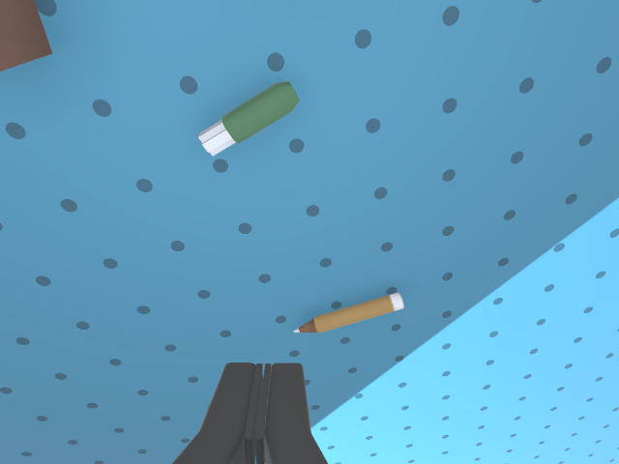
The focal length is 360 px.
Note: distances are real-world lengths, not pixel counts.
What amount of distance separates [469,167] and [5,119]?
0.250 metres

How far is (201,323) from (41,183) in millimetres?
135

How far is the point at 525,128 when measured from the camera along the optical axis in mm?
214

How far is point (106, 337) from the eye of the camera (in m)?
0.261

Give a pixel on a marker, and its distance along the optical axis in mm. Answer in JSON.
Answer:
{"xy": [353, 314], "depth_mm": 268}

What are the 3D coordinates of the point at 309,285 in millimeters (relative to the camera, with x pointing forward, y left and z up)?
(260, 0, -39)

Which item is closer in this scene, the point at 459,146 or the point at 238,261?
the point at 459,146

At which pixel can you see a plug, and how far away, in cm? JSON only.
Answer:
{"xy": [250, 117], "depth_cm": 17.4}

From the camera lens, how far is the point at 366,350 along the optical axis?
0.312 meters

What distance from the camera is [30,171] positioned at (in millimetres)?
188

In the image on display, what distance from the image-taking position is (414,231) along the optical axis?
0.246 metres

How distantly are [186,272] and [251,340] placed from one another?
0.274 ft

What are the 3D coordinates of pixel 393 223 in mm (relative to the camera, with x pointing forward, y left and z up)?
(240, -56, 5)

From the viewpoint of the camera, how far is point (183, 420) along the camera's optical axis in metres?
0.333

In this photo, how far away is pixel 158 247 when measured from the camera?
22.5 cm

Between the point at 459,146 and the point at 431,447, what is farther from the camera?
the point at 431,447

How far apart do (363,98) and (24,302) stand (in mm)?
246

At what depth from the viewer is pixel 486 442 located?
17.71 inches

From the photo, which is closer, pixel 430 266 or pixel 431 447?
pixel 430 266
